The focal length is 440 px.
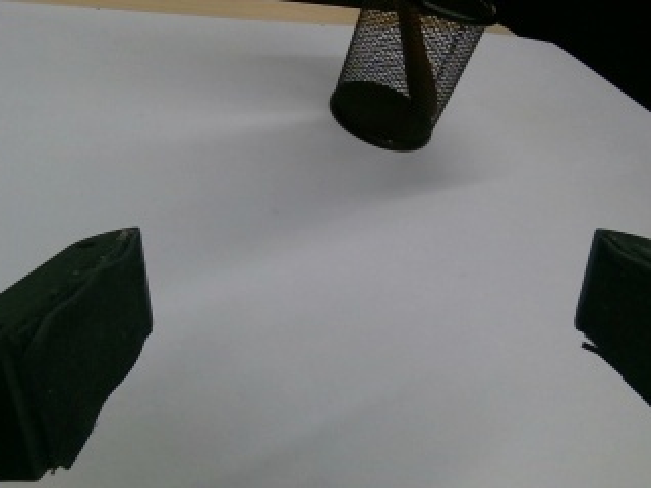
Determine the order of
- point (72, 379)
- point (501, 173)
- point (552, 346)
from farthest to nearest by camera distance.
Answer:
point (501, 173) → point (552, 346) → point (72, 379)

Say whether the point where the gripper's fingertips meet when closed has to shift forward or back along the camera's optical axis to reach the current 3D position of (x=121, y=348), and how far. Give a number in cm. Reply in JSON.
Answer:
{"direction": "back", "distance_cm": 3.1}

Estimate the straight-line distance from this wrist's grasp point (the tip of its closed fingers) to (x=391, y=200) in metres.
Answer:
0.174

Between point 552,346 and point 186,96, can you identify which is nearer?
point 552,346

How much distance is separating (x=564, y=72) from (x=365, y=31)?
1.328ft

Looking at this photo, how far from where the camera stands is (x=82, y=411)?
0.229 feet

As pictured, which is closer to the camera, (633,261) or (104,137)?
(633,261)

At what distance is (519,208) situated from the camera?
0.317 meters

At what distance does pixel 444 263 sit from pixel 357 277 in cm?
5.9

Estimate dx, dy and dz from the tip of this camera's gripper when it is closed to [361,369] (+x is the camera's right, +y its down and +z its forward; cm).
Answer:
(0.3, 5.3, 8.3)

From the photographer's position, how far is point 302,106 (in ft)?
1.067

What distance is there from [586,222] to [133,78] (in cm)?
34.0

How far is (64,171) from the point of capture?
8.72 inches

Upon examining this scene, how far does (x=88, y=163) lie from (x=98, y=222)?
0.042 m

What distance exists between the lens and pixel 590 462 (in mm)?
194

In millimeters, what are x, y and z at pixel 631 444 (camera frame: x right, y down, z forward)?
(147, 96, 207)

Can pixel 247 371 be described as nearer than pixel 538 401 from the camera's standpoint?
Yes

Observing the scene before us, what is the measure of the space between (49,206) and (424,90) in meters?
0.224

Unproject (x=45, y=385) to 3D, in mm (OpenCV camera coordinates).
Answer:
(-39, 20, 62)

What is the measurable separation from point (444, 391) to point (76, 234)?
0.591 feet

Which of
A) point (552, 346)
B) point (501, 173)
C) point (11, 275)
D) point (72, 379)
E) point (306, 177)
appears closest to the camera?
point (72, 379)

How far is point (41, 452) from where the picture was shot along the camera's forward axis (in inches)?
2.48

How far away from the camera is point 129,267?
0.271 ft

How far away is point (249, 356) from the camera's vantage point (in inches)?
7.23

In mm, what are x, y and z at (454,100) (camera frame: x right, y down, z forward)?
(120, -133, 406)

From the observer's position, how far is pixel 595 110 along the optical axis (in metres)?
0.495

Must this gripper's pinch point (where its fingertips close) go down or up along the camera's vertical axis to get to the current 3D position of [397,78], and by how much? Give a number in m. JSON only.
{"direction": "up", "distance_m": 0.108}
